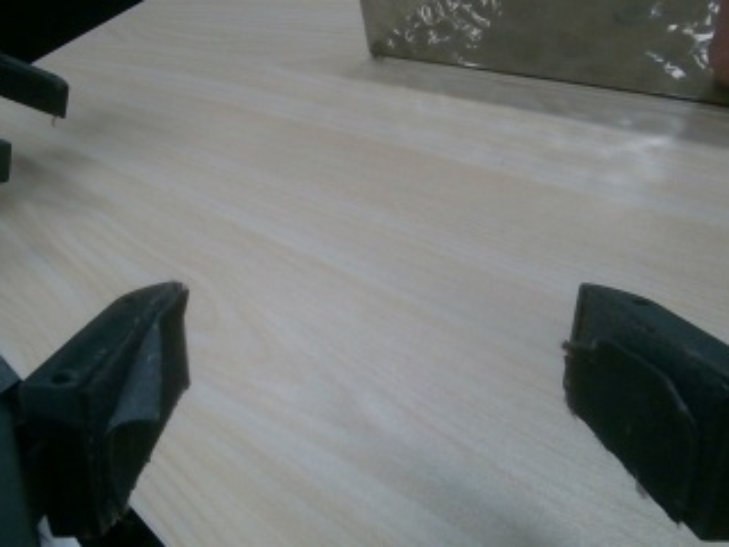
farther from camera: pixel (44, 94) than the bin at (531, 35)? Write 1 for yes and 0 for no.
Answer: 1
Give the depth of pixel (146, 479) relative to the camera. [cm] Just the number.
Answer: 15.5
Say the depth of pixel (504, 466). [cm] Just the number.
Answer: 14.1
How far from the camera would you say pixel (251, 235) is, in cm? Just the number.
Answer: 22.7
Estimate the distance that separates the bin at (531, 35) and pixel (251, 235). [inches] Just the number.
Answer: 6.6
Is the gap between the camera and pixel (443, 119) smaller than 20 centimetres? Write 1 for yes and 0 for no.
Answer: 0
